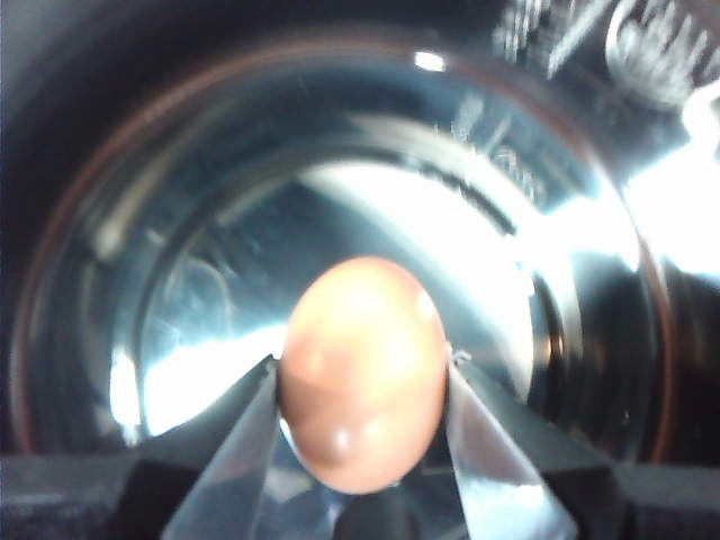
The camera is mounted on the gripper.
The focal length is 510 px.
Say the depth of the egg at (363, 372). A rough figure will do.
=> About 11 centimetres.
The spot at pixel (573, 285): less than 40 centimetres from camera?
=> Yes.
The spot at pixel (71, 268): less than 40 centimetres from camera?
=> Yes.
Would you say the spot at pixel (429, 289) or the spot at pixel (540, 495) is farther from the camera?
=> The spot at pixel (429, 289).
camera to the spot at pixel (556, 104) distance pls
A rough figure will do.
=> About 15 centimetres.
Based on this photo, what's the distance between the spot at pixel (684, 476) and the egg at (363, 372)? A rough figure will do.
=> About 6 centimetres.
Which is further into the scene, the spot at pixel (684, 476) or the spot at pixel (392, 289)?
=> The spot at pixel (392, 289).
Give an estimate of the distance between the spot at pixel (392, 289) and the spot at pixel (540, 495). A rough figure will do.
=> About 5 centimetres.
